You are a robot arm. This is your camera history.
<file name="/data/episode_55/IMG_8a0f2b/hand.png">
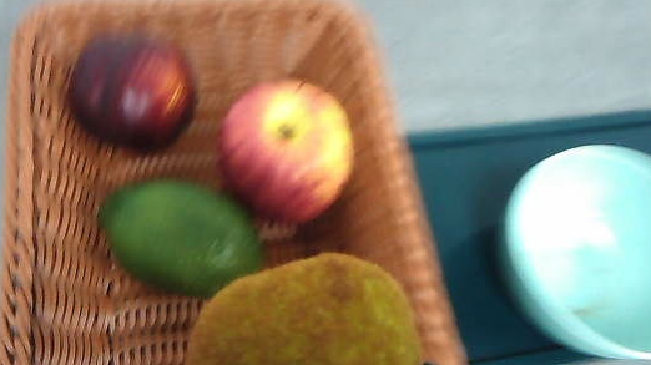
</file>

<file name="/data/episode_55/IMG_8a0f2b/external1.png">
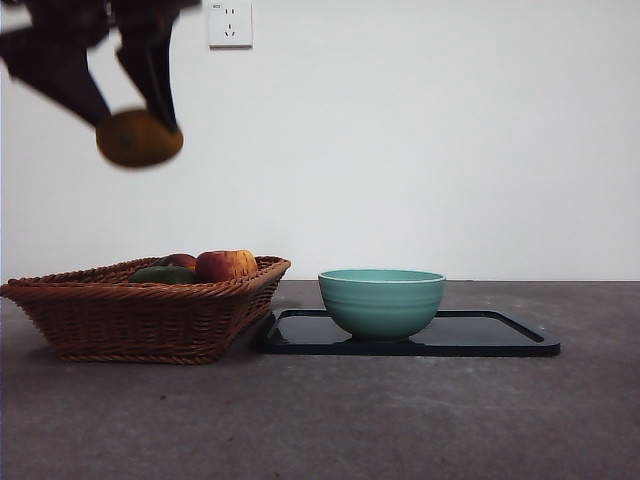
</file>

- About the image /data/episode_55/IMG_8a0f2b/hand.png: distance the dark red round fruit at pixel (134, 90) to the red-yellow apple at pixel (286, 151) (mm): 86
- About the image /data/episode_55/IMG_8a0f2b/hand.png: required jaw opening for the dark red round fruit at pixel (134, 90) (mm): 64
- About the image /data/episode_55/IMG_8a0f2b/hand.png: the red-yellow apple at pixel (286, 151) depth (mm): 273
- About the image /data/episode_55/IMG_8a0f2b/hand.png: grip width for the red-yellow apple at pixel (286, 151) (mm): 66
